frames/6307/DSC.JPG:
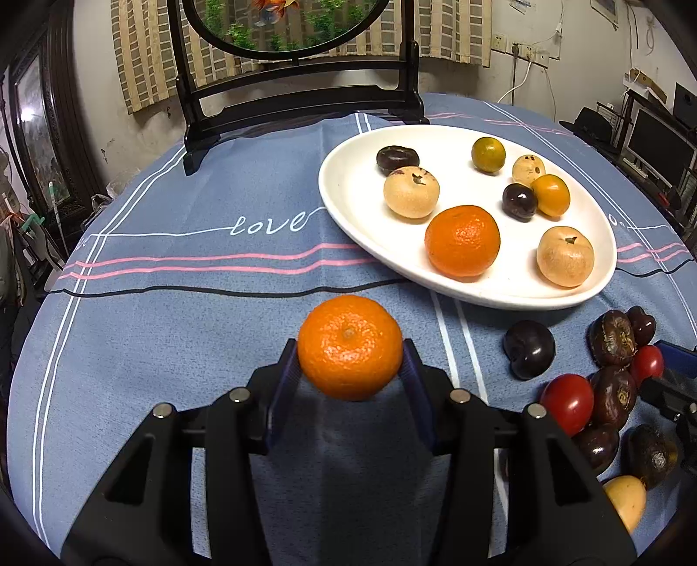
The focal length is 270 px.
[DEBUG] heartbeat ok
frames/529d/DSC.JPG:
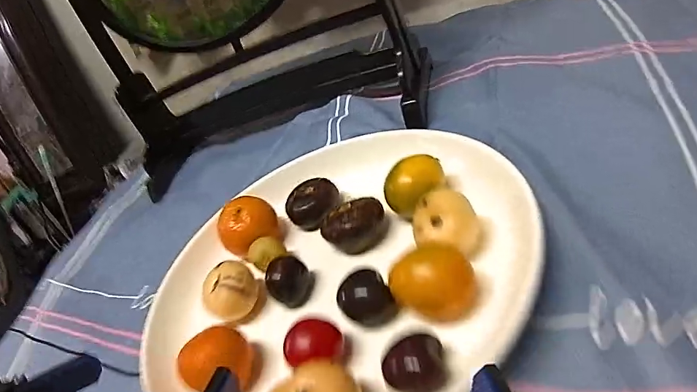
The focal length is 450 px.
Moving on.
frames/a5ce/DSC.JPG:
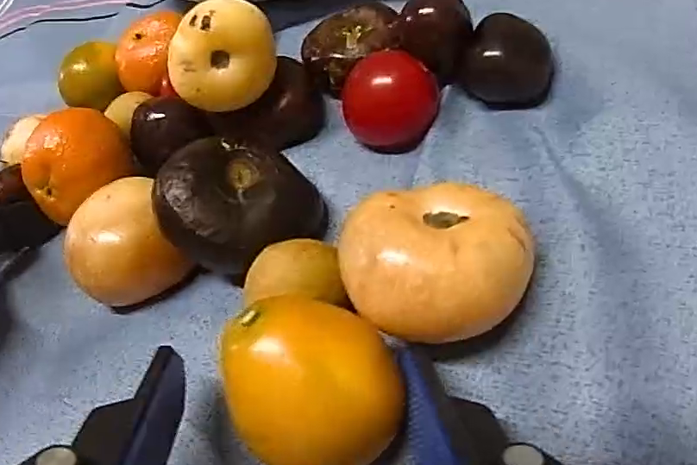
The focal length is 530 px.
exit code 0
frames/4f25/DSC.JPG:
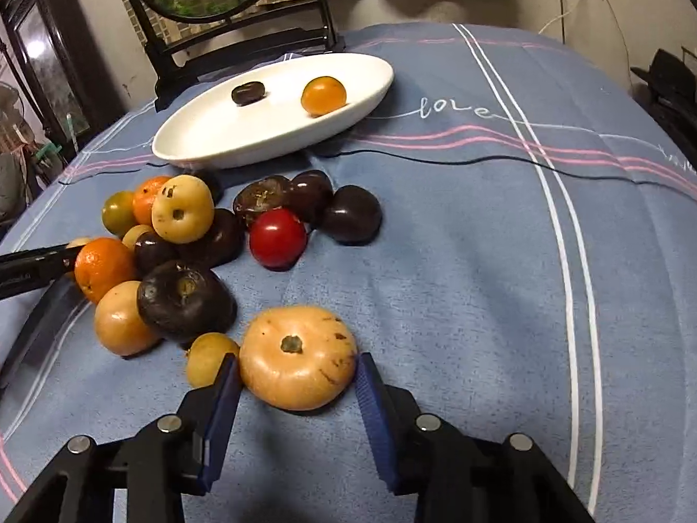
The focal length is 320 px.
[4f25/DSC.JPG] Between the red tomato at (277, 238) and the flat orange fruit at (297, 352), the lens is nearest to the flat orange fruit.
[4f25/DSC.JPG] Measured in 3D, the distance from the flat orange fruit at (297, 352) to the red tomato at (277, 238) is 0.068 m.
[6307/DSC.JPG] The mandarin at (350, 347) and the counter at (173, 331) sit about 0.110 m from each other.
